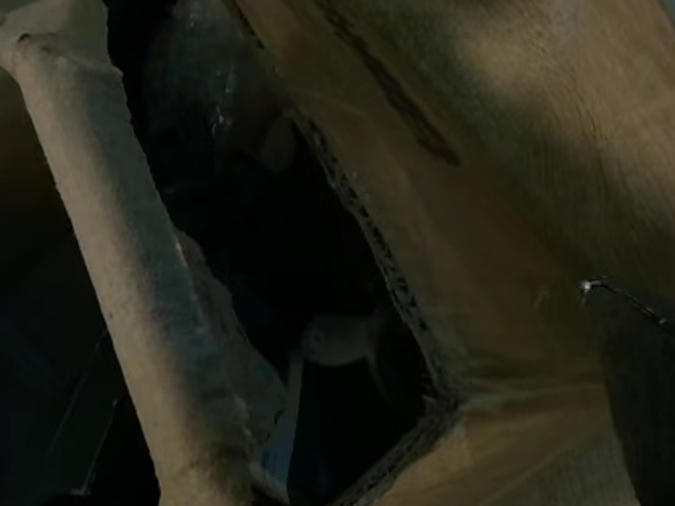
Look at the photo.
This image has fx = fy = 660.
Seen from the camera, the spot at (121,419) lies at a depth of 0.068 metres.
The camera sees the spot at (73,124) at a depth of 0.084 metres.
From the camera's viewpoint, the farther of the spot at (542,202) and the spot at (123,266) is the spot at (542,202).
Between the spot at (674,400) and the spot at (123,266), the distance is 0.068 metres.
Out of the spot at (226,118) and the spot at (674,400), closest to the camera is the spot at (674,400).
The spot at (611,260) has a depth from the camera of 0.273 metres.
